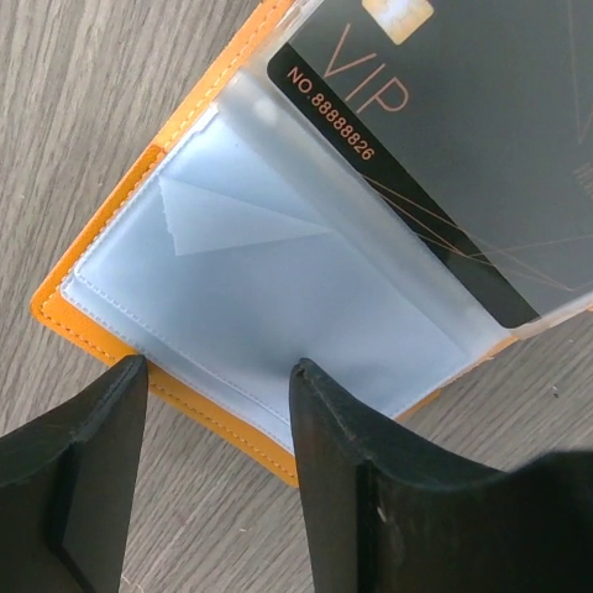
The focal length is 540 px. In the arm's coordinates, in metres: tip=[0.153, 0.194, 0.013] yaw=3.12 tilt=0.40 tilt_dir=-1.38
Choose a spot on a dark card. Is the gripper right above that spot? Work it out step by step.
Dark card: at (561, 136)
Going straight down, the gripper lands at: (214, 367)
Error right in the image ≈ 0.072 m
Error up in the image ≈ 0.066 m
Image right, in the arm's axes = (cos(yaw), sin(yaw)) = (cos(3.12), sin(3.12)) = (-1.000, 0.022)
Image up, in the arm's axes = (-sin(yaw), cos(yaw)) = (-0.022, -1.000)
Move = error right · image right + error up · image up = 0.072 · (-1.000, 0.022) + 0.066 · (-0.022, -1.000) = (-0.073, -0.064) m
New position = tip + move = (0.153, 0.194) + (-0.073, -0.064) = (0.080, 0.130) m
Distance to move = √((-0.073)² + (-0.064)²) = 0.097 m
Lined up (within 0.02 m)? 0.097 ≥ 0.02, so no
